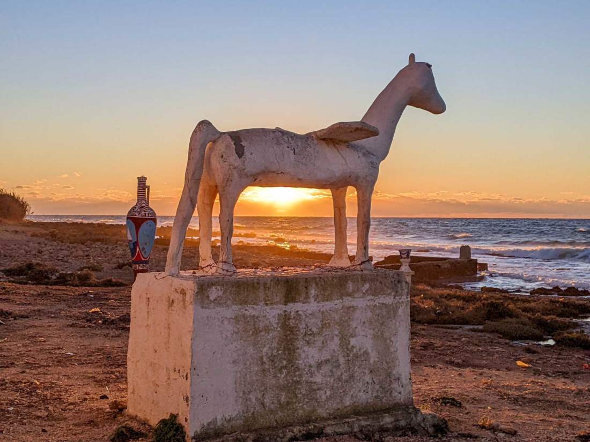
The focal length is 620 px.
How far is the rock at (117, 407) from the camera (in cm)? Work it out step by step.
Edge pixels: (108, 406), (127, 406)
Actual span ≈ 17.7 cm
Span in the image = 127 − 108 = 19 px
Depth = focal length × actual span ÷ span in the image = 620 × 17.7 ÷ 19 = 577.6 cm
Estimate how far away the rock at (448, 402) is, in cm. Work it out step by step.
Edge pixels: (431, 399), (462, 403)
Actual span ≈ 33.5 cm
Span in the image = √((462 − 431)² + (403 − 399)²) = 31 px
Depth = focal length × actual span ÷ span in the image = 620 × 33.5 ÷ 31 = 670.0 cm
